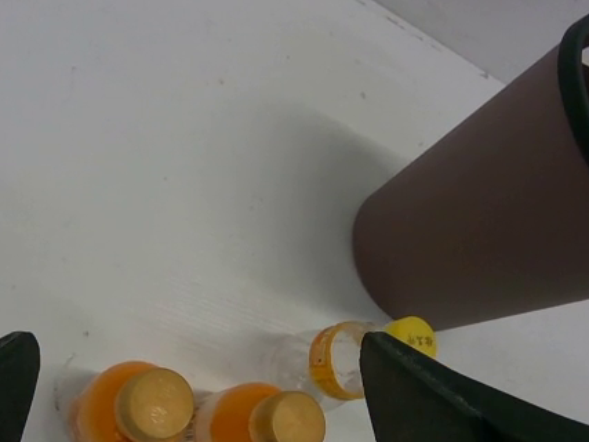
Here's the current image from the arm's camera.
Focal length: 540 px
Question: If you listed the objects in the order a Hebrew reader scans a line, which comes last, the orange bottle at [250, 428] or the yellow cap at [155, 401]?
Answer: the yellow cap

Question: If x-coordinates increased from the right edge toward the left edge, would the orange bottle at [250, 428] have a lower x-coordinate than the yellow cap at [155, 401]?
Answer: yes

